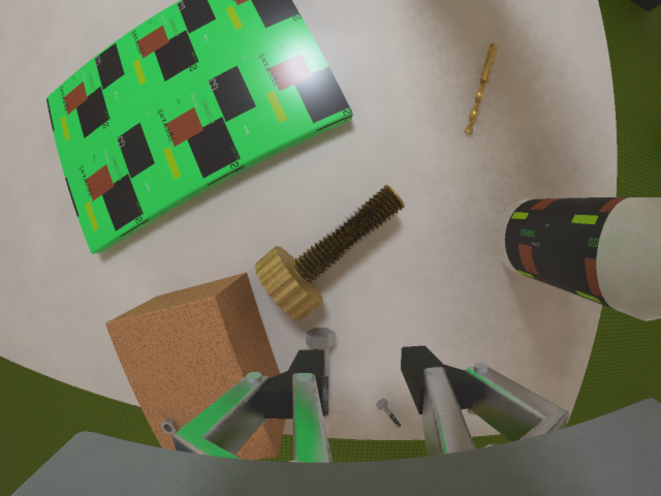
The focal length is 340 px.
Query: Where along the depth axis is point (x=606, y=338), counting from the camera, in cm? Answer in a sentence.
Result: Measured from the camera, point (x=606, y=338) is 103.4 cm away.
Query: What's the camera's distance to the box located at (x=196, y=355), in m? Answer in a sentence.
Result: The distance from the camera to the box located at (x=196, y=355) is 0.176 m.
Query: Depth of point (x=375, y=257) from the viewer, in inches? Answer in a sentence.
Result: The estimated depth of point (x=375, y=257) from the camera is 9.6 in.
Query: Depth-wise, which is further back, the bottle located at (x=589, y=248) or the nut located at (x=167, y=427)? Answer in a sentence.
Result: Of the bottle located at (x=589, y=248) and the nut located at (x=167, y=427), the one with the larger depth is the nut.
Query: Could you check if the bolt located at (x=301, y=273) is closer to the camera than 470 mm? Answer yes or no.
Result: yes
